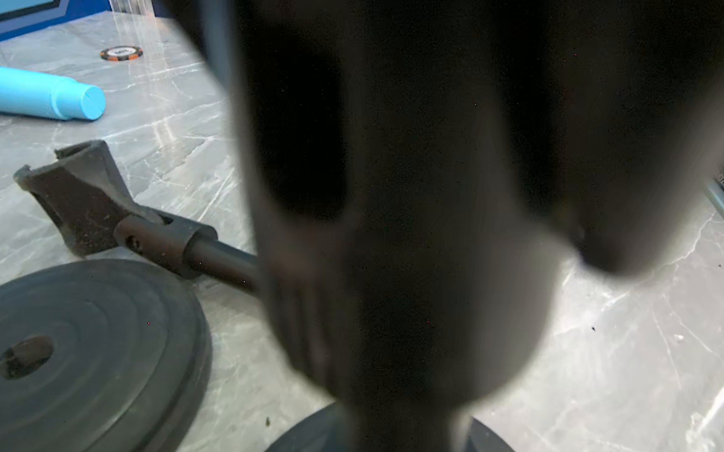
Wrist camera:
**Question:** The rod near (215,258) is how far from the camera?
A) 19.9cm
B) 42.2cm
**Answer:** A

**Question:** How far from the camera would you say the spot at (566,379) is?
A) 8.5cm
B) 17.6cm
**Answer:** B

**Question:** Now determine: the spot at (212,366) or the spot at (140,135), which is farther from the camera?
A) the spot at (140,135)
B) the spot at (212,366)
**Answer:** A

